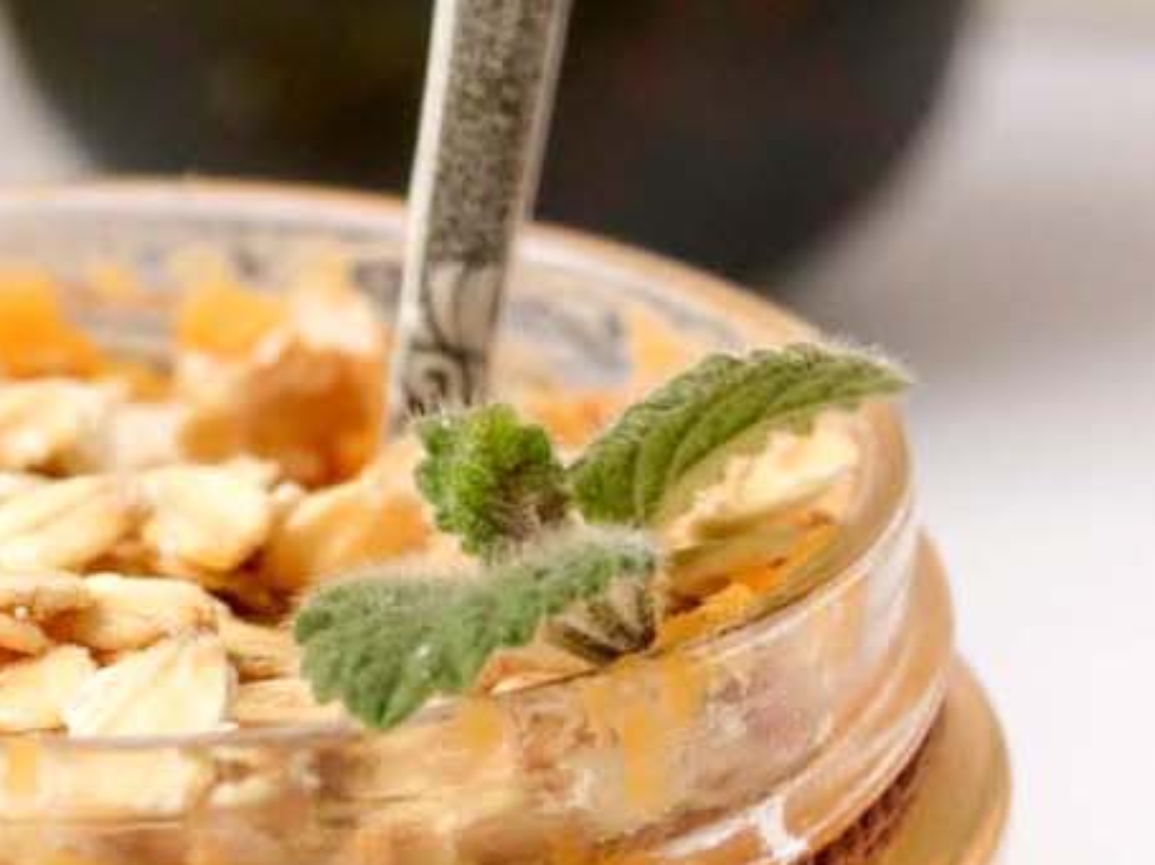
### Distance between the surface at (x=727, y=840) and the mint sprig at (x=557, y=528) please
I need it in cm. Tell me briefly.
The distance separating the surface at (x=727, y=840) and the mint sprig at (x=557, y=528) is roughly 1.9 centimetres.

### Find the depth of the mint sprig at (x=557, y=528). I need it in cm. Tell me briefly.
Along the camera's viewing axis, the mint sprig at (x=557, y=528) is 38.3 centimetres out.

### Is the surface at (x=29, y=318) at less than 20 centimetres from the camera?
no

